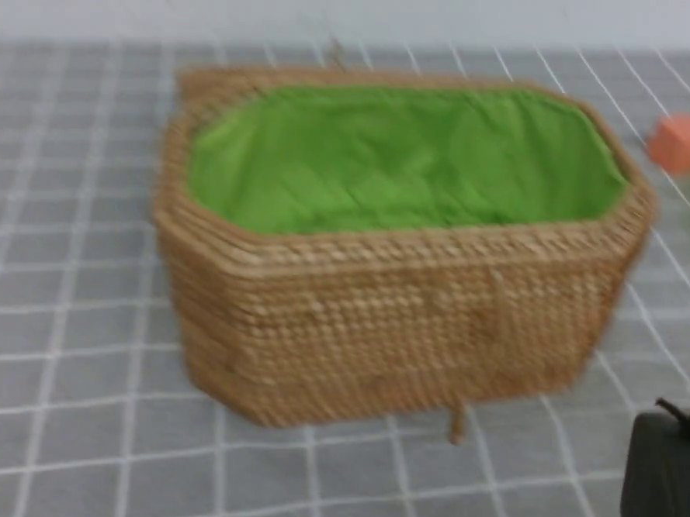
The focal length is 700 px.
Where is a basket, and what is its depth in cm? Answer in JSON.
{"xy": [347, 326], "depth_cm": 34.8}
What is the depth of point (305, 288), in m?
0.326
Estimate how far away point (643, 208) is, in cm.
37.3
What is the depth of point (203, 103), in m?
0.402
